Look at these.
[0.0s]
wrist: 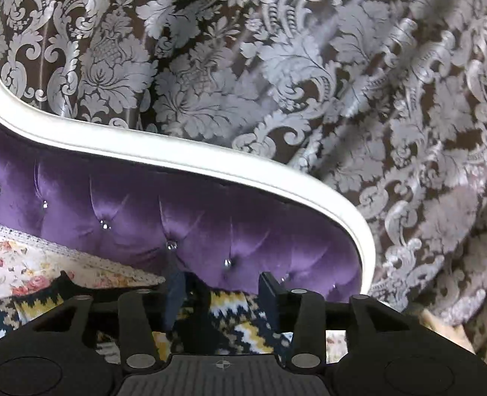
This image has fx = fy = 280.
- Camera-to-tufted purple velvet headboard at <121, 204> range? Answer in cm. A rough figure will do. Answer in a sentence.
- In camera coordinates, the tufted purple velvet headboard at <121, 204> has a depth of 33cm.
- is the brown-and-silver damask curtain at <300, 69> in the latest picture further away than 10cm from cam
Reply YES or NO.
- YES.
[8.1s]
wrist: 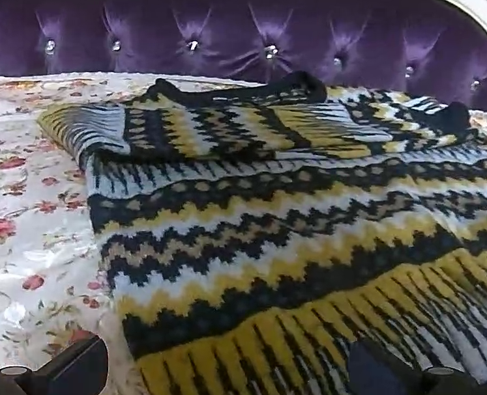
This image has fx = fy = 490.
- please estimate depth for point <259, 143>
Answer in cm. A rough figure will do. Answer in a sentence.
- The camera's distance to point <259, 143> comes out to 37cm.
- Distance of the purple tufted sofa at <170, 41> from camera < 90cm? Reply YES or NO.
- YES.
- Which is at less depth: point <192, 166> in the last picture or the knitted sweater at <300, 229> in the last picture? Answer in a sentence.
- Checking point <192, 166> in the last picture against the knitted sweater at <300, 229> in the last picture, the one with less depth is the knitted sweater at <300, 229> in the last picture.
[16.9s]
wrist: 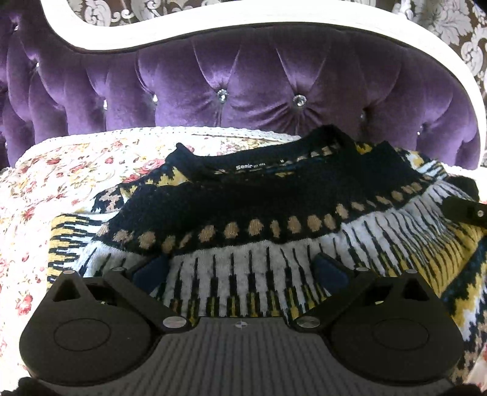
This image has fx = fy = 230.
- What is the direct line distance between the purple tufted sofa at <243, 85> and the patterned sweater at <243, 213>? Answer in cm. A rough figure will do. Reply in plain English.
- Straight-line distance, the purple tufted sofa at <243, 85> to the patterned sweater at <243, 213>: 17cm.
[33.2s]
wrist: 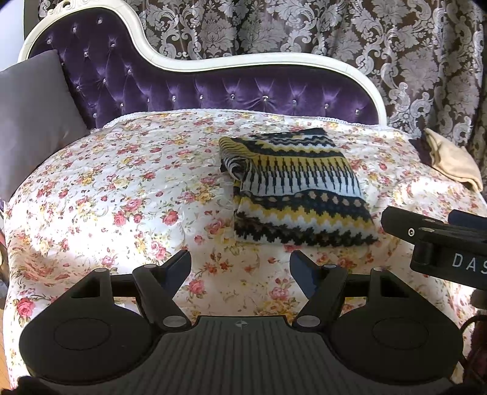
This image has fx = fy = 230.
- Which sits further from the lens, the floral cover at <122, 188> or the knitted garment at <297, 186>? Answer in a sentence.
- For the knitted garment at <297, 186> versus the floral cover at <122, 188>, the deeper object is the floral cover.
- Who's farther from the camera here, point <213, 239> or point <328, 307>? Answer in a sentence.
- Of point <213, 239> and point <328, 307>, the more remote from the camera is point <213, 239>.
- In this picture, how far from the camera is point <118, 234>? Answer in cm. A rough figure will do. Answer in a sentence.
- Looking through the camera, point <118, 234> is about 30cm away.
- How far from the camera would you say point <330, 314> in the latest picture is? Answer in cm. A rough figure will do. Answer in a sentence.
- Measured from the camera, point <330, 314> in the latest picture is 6cm away.
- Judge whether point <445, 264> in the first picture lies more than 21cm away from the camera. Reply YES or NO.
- YES.
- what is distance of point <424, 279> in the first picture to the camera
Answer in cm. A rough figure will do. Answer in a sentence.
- The camera is separated from point <424, 279> in the first picture by 53cm.
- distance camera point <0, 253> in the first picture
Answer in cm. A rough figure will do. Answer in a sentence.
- The camera's distance to point <0, 253> in the first picture comes out to 23cm.
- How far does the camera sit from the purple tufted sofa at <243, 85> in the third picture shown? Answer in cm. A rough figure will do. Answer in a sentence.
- The purple tufted sofa at <243, 85> in the third picture shown has a depth from the camera of 24cm.
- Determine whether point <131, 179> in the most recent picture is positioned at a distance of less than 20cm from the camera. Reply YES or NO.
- NO.
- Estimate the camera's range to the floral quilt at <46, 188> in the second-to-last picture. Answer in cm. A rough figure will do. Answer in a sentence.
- From where the picture was taken, the floral quilt at <46, 188> in the second-to-last picture is about 20cm away.
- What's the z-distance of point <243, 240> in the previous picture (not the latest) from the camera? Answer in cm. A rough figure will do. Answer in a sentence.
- Relative to the camera, point <243, 240> in the previous picture (not the latest) sits at a depth of 13cm.
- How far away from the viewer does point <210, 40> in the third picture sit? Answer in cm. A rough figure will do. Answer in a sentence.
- The estimated depth of point <210, 40> in the third picture from the camera is 22cm.
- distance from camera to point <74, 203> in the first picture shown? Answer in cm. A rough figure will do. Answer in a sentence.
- The distance between the lens and point <74, 203> in the first picture shown is 32cm.
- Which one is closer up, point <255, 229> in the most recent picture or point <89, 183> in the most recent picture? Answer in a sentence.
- Looking at point <255, 229> in the most recent picture and point <89, 183> in the most recent picture, the camera sits closer to point <255, 229> in the most recent picture.
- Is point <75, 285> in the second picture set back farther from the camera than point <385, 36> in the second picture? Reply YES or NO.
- NO.
